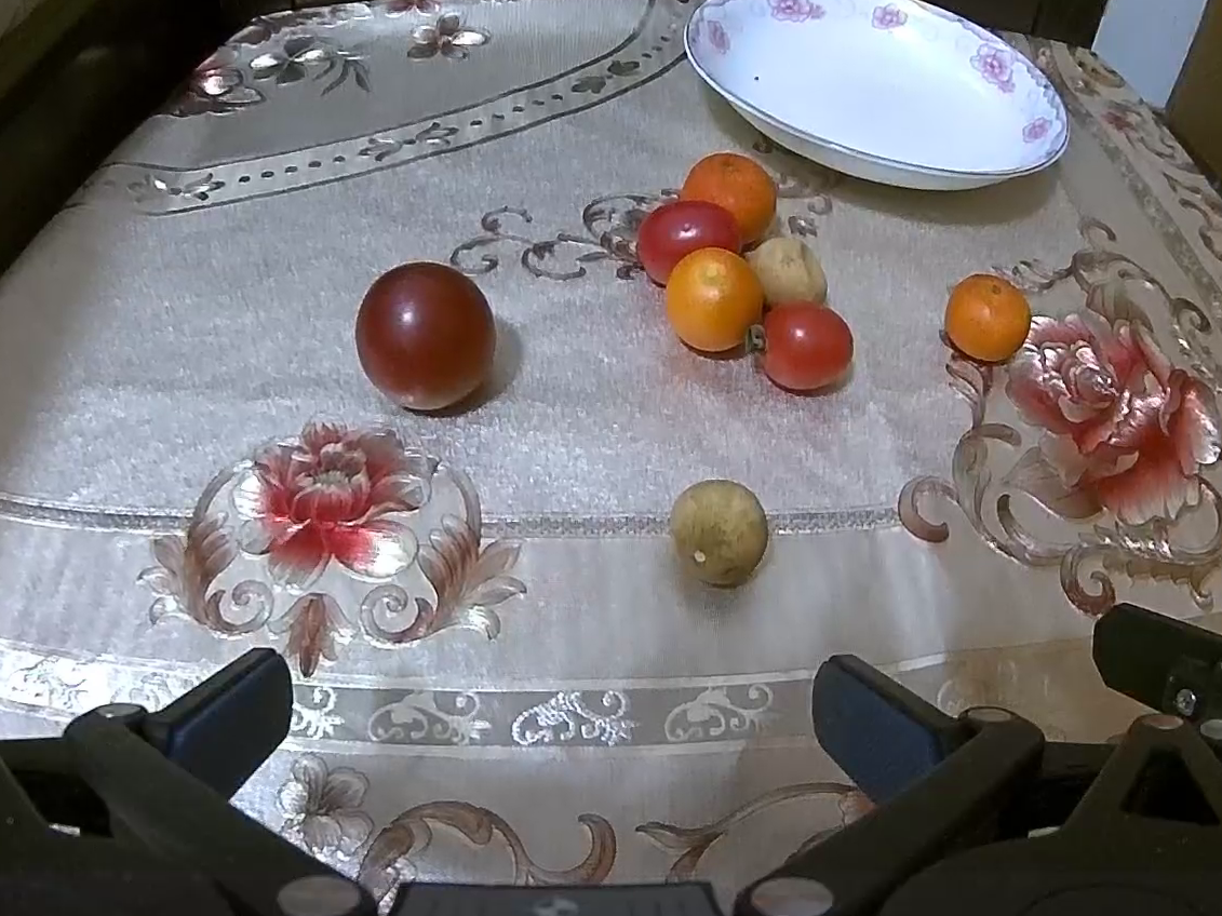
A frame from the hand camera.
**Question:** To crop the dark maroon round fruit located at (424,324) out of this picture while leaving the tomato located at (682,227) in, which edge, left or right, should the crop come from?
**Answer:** Left

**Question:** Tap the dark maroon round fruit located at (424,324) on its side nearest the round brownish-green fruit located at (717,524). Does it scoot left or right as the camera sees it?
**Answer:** Left

